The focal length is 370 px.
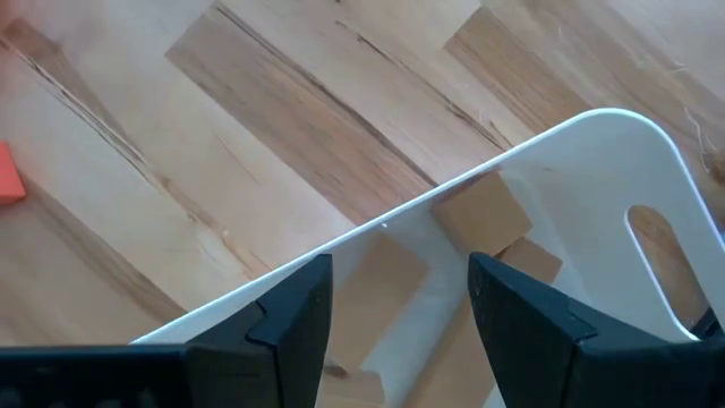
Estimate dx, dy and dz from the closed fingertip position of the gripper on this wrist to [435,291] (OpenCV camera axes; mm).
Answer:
(24, 27, 83)

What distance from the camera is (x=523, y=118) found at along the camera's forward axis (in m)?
0.197

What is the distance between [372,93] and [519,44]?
8.5 cm

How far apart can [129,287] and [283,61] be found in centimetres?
13.8

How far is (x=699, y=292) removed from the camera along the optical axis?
0.202 metres

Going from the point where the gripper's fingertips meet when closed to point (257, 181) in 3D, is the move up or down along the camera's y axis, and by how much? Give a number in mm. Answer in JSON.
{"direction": "up", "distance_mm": 30}

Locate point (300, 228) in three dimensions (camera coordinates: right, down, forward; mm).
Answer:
(-36, 12, 189)

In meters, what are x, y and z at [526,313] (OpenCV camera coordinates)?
(0.032, 0.022, 0.074)

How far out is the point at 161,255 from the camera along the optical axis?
18.4 cm

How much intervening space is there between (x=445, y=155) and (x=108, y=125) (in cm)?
17.3

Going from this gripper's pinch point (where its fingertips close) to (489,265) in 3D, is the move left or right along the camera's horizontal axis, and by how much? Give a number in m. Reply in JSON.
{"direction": "right", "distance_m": 0.021}

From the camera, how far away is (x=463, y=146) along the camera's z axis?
195 mm

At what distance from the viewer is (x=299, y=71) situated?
0.622ft

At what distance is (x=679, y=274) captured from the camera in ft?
0.662

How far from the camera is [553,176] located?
186mm

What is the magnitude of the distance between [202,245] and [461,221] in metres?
0.129

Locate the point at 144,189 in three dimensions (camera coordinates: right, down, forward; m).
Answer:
(-0.114, -0.007, 0.184)

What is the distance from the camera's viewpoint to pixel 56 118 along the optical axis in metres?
0.181

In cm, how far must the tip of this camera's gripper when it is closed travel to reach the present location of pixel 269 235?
10.0

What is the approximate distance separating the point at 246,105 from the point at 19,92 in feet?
0.364

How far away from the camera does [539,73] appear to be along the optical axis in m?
0.198

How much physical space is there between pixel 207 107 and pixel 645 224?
0.797ft
